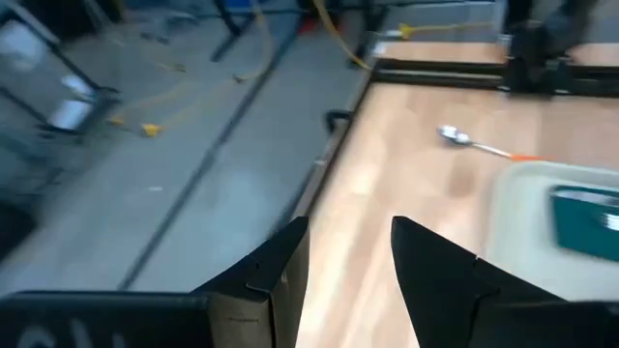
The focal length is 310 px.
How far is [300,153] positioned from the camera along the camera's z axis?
205.8 cm

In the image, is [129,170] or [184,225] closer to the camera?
[184,225]

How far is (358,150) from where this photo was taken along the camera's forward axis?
0.737 meters

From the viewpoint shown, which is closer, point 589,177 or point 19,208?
point 589,177

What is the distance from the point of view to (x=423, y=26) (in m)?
2.518

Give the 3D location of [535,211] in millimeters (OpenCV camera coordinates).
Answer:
(394, 60, 548)

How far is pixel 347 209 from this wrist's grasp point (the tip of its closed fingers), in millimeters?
551

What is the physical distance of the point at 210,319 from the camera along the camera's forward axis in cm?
3.6

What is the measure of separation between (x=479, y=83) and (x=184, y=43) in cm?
351.2

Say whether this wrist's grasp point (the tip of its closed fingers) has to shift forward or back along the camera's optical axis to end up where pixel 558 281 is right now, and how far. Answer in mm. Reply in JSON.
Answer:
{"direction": "forward", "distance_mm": 368}

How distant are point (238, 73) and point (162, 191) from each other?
4.185ft

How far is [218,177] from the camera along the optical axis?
6.968ft

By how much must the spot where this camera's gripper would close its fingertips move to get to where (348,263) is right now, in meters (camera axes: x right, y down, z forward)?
(0.058, 0.143, 0.478)

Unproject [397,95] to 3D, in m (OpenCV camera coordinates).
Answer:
(0.219, -0.213, 0.811)

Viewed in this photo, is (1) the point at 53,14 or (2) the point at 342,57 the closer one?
(2) the point at 342,57

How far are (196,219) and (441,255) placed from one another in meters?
2.045

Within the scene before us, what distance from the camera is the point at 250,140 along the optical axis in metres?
2.254

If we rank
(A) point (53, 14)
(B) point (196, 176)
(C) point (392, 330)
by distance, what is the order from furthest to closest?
(A) point (53, 14), (B) point (196, 176), (C) point (392, 330)

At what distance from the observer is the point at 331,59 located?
257.9 cm

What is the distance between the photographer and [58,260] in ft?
6.815

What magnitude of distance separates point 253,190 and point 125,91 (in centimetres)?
221.6

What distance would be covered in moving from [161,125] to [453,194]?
2.640 m

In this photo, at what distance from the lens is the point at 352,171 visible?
27.88 inches

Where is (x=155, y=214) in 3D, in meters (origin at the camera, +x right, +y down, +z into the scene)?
(-1.051, 0.247, 2.082)

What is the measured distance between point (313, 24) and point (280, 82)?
33.08 inches

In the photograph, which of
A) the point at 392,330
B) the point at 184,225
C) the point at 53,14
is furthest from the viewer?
the point at 53,14

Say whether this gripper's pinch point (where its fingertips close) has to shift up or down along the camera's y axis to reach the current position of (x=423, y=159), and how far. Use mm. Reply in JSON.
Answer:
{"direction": "up", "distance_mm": 56}
